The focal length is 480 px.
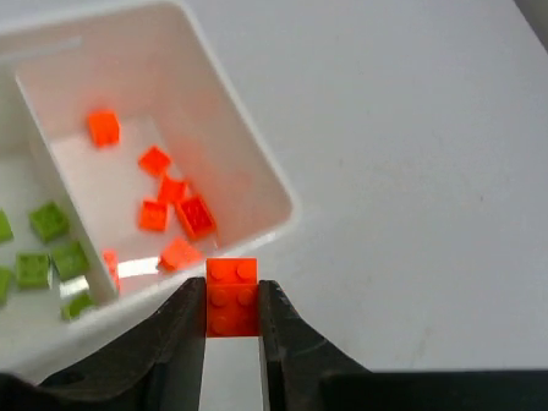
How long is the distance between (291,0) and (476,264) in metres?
0.259

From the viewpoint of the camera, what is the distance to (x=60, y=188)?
236 millimetres

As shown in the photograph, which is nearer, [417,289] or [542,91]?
[417,289]

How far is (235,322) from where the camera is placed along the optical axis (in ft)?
0.476

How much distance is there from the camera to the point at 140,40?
0.853 ft

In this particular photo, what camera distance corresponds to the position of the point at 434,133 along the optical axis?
40.0 centimetres

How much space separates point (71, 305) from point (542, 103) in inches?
17.39

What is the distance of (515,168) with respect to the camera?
0.415 meters

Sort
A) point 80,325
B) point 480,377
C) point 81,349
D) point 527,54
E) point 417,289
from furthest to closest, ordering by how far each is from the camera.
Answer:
1. point 527,54
2. point 417,289
3. point 81,349
4. point 80,325
5. point 480,377

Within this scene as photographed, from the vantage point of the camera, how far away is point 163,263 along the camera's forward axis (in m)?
0.282

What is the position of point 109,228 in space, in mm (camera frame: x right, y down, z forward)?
(-98, 14, 282)

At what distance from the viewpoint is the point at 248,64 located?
368mm

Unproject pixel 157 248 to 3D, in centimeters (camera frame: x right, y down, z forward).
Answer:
(-7.1, 2.6, 28.7)

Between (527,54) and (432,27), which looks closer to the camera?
(432,27)

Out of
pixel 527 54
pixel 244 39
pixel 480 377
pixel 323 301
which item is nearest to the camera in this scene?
pixel 480 377

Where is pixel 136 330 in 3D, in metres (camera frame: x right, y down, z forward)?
(-0.028, 0.026, 0.096)

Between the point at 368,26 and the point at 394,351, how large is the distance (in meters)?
0.274

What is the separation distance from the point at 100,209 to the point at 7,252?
5.6 centimetres

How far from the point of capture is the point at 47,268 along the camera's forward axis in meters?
0.251

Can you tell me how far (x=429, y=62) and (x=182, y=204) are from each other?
0.266 meters

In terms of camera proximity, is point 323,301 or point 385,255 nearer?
point 323,301

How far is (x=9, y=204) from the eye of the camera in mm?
267

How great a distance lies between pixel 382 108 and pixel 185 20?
0.196 m
